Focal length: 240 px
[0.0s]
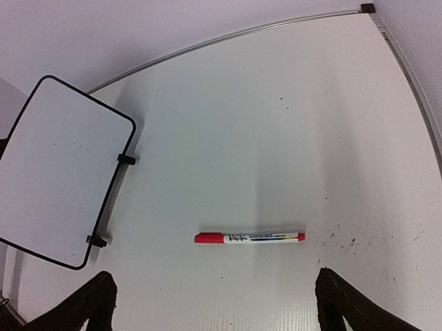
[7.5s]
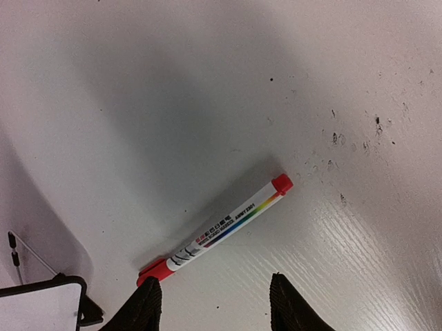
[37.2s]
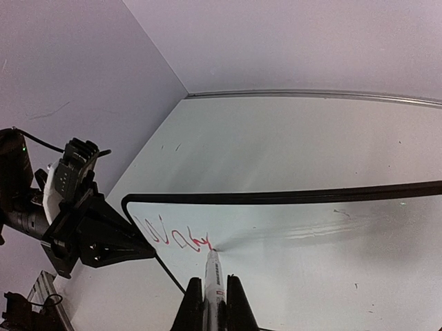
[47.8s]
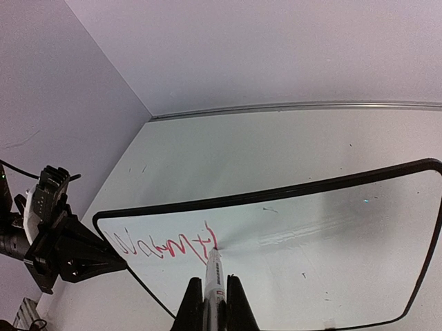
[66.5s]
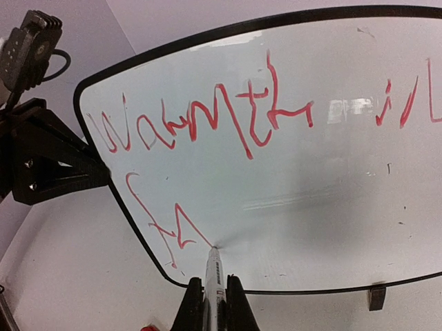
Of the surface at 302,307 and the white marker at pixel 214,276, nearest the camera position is the white marker at pixel 214,276.
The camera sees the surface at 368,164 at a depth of 11.3 cm.
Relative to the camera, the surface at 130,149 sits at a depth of 15.0 cm.
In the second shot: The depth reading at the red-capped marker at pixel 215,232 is 13.7 cm.
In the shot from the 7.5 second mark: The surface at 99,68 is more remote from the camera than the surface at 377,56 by 5.1 cm.
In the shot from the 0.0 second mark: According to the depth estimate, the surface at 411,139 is 23.6 cm from the camera.
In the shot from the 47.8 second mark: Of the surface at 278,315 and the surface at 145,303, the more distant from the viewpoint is the surface at 145,303.
